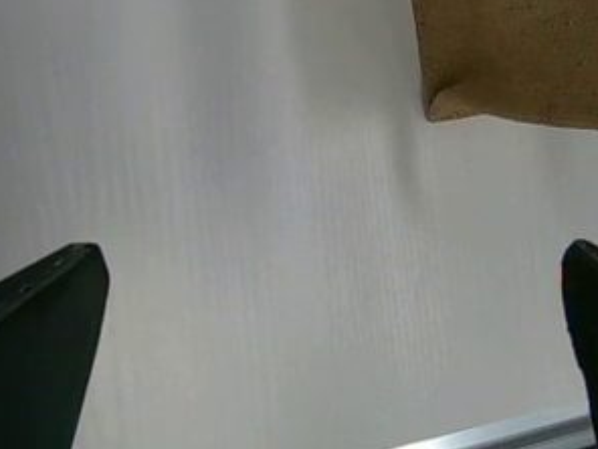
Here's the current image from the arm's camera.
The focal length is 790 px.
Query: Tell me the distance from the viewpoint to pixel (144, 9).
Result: 31.3 centimetres
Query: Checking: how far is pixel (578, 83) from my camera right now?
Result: 26.7 centimetres
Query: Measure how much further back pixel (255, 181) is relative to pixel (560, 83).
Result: 6.2 centimetres
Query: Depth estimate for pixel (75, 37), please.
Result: 30.7 centimetres
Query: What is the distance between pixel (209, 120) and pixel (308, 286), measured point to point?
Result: 8.5 centimetres
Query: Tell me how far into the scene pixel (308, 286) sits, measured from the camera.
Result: 35.2 centimetres
